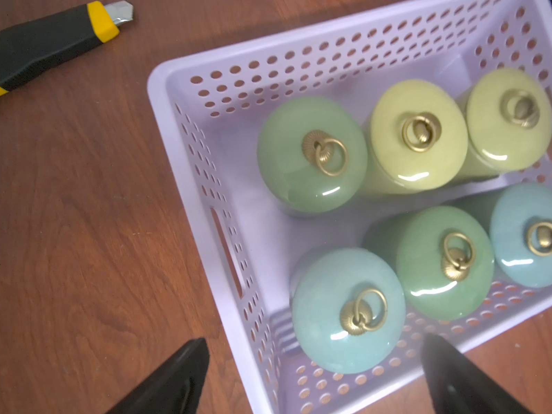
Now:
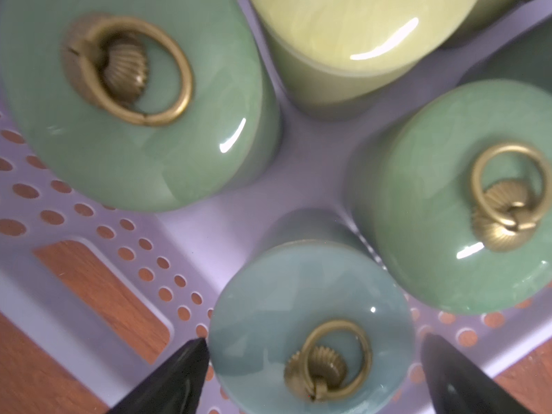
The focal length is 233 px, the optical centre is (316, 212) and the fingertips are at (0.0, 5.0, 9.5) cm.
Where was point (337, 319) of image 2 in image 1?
[374, 288]
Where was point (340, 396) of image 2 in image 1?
[370, 330]
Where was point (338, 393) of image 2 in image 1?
[370, 329]
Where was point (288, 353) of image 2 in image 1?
[346, 300]
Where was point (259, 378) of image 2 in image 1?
[327, 310]
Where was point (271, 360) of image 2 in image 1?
[333, 305]
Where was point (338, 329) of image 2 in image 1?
[373, 293]
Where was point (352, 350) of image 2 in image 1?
[377, 306]
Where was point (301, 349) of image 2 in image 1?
[354, 299]
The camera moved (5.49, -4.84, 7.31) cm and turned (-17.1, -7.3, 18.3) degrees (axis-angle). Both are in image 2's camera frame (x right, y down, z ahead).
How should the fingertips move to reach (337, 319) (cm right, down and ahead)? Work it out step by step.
Same point in image 1: (374, 288)
Lens distortion: small
Corrected for the turn = (374, 288) rotated by (17.1, 7.3, -18.3) degrees = (414, 192)
Shift in y = 192 - 319 = -127 px
Pixels from centre = 192 - 212 = -20 px
Depth = (focal length * move down - pixels from centre * move ahead) / shift = (233 * (-4.84) - (-20) * 7.31) / (-127) = (-1127.72 - (-146.2)) / (-127) = -981.52 / (-127) = 7.7 cm
Right of the camera: about 0.7 cm
Down from the camera: about 3.3 cm
Offset = (right, down, depth) - fingertips = (0.7, 3.3, 7.7) - (0.0, 5.0, 9.5) = (0.7, -1.7, -1.8) cm
Between the fingers? no
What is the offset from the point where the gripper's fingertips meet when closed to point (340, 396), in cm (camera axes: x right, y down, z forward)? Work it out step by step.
Same point in image 1: (370, 330)
Lens distortion: small
Corrected for the turn = (370, 330) rotated by (17.1, 7.3, -18.3) degrees = (419, 231)
Shift in y = 231 - 396 = -165 px
Pixels from centre = 231 - 212 = 19 px
Depth = (focal length * move down - pixels from centre * move ahead) / shift = (233 * (-4.84) - 19 * 7.31) / (-165) = (-1127.72 - 138.89) / (-165) = -1266.61 / (-165) = 7.7 cm
Right of the camera: about 0.8 cm
Down from the camera: about 5.7 cm
Offset = (right, down, depth) - fingertips = (0.8, 5.7, 7.7) - (0.0, 5.0, 9.5) = (0.8, 0.7, -1.8) cm
Between the fingers? yes
